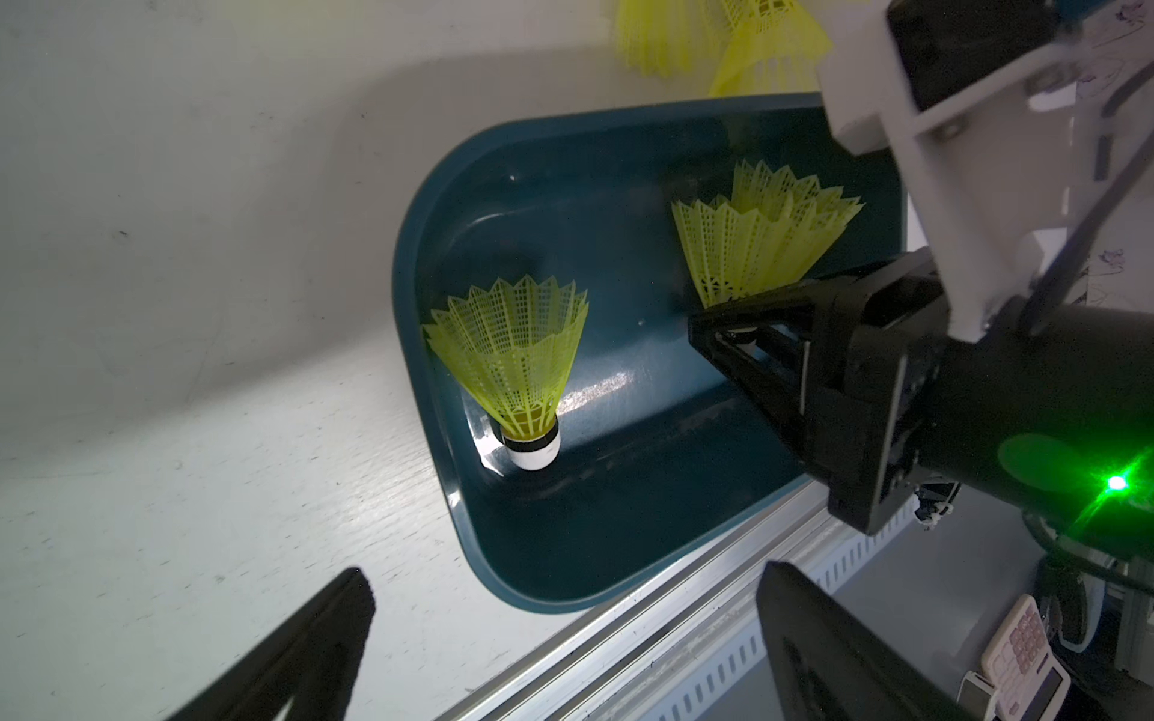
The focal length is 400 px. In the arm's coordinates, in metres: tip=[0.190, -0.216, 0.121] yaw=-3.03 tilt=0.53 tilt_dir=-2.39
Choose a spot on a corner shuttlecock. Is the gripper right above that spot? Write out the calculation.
Corner shuttlecock: pixel (523, 369)
Spot straight below the gripper: (474, 436)
Offset right in the picture ≈ 0.008 m
Offset up in the picture ≈ 0.037 m
Picture right, in the arm's axes = (cos(yaw), sin(yaw)) = (cos(-3.03), sin(-3.03)) = (-0.994, -0.111)
Picture up, in the arm's axes = (-sin(yaw), cos(yaw)) = (0.111, -0.994)
Move = offset right × picture right + offset up × picture up = 0.008 × (-0.994, -0.111) + 0.037 × (0.111, -0.994) = (-0.004, -0.038) m
Goal = tip + move = (0.190, -0.216) + (-0.004, -0.038) = (0.186, -0.254) m
Length of the move = √((-0.004)² + (-0.038)²) = 0.038 m
Lined up (within 0.02 m)? 0.038 ≥ 0.02, so no
